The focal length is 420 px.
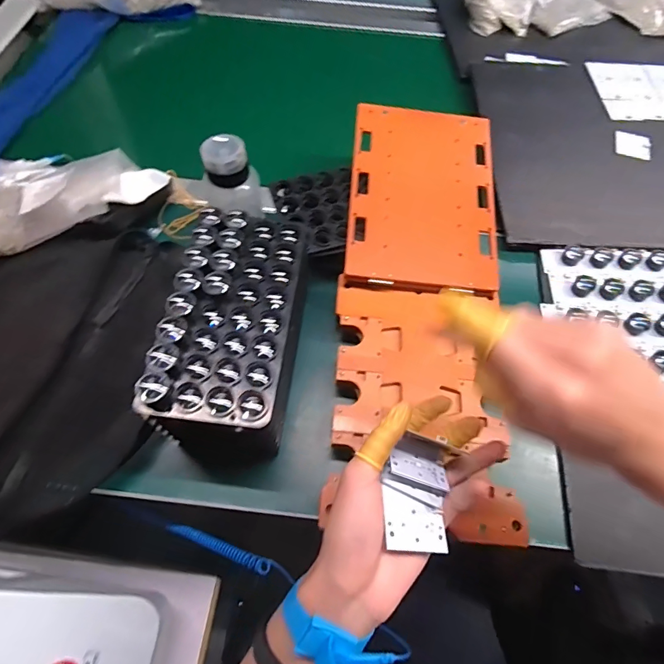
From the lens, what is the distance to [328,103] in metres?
0.78

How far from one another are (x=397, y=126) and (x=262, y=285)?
11.04 inches

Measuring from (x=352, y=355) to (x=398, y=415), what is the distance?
13.5 cm

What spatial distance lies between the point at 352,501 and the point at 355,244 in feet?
0.87

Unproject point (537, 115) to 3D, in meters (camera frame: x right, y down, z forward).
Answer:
(0.298, -0.314, 0.606)

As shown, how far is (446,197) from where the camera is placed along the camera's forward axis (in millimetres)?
467

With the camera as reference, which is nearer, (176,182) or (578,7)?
(176,182)

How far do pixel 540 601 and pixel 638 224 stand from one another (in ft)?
2.13

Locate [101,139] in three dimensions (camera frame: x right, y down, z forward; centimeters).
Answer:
(-43.5, -36.3, 78.7)

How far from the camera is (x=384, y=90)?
76.7cm

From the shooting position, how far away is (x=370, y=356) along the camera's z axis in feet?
1.34

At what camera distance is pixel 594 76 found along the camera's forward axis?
649mm

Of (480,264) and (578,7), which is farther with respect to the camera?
(578,7)

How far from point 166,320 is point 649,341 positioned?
48.8 cm

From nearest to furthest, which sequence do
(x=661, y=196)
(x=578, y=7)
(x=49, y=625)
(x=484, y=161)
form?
(x=49, y=625)
(x=484, y=161)
(x=661, y=196)
(x=578, y=7)

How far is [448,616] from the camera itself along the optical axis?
1.503ft

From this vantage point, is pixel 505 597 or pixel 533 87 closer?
pixel 533 87

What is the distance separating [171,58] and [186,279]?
646 millimetres

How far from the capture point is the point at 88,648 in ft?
1.29

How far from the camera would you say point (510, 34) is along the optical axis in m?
0.72

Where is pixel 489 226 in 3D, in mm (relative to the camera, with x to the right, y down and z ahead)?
(172, -116, 456)

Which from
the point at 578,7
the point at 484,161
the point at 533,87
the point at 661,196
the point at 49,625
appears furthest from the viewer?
the point at 578,7

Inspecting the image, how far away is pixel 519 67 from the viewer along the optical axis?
658 millimetres
